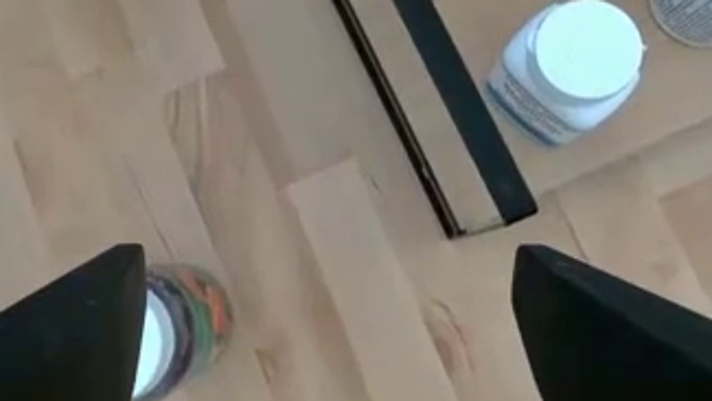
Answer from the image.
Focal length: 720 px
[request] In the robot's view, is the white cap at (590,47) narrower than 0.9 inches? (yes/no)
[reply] no
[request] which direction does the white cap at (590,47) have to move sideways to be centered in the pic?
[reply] left
